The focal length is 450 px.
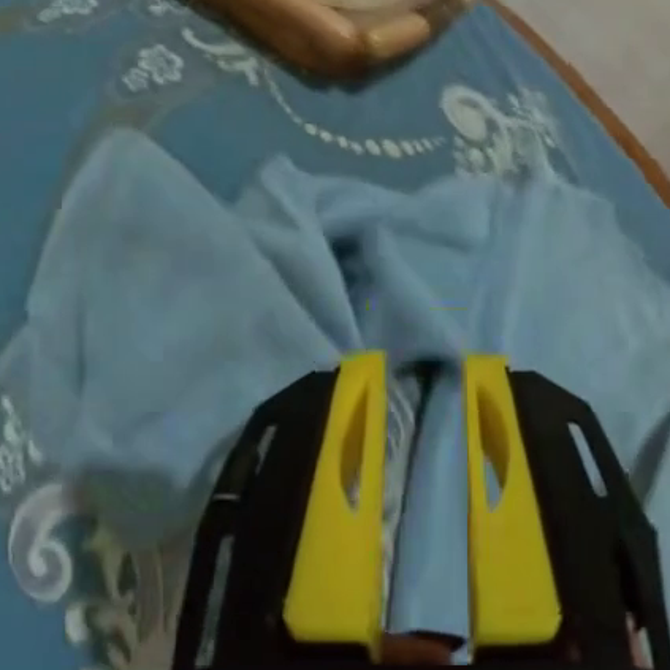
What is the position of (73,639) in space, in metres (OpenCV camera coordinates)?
(-0.129, 0.134, 0.161)

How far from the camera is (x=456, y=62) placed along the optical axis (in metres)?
0.435

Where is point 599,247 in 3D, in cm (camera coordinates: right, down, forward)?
(28.9, -10.3, 43.4)

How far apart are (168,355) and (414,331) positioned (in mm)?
143

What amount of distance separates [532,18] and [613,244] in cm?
159.5

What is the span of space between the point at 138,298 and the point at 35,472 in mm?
94

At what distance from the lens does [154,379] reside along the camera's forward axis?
0.202m

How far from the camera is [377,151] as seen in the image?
0.339m

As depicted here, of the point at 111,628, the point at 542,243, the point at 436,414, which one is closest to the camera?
the point at 111,628

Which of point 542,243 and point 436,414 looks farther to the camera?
point 542,243

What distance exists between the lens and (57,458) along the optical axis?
0.181m

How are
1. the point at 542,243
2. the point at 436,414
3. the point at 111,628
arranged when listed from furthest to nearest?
1. the point at 542,243
2. the point at 436,414
3. the point at 111,628

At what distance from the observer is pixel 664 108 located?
4.791 feet

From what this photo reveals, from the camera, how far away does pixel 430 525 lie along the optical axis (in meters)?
0.245

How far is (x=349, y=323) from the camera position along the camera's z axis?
244 mm

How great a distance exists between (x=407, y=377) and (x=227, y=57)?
0.276m

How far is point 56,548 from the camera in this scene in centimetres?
17.2

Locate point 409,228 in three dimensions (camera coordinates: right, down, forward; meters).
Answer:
(0.051, -0.076, 0.312)

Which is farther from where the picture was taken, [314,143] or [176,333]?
[314,143]

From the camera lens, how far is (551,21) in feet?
4.623

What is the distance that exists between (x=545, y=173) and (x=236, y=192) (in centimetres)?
34.4

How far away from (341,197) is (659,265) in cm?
48.6
